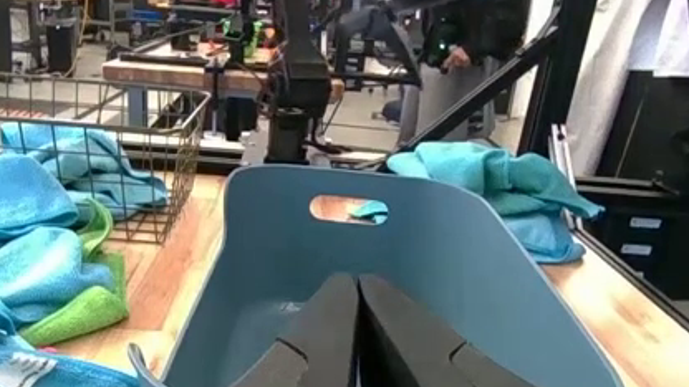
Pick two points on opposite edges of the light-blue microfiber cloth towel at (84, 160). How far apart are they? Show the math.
Physical size ~ 14.2 cm
Endpoints: (30, 122), (150, 207)
Size in the image = sqrt((150 - 30)**2 + (207 - 122)**2) = 147 px
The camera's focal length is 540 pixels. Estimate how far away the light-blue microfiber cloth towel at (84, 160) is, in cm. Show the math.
Distance = focal length * physical size / size in the image = 540 * 14.2 / 147 = 52.2 cm
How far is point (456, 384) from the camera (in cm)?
6.3
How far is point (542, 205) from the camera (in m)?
0.610
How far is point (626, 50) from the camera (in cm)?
324.5
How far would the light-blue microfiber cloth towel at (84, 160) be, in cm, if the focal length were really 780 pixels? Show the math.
Distance = focal length * physical size / size in the image = 780 * 14.2 / 147 = 75.3 cm
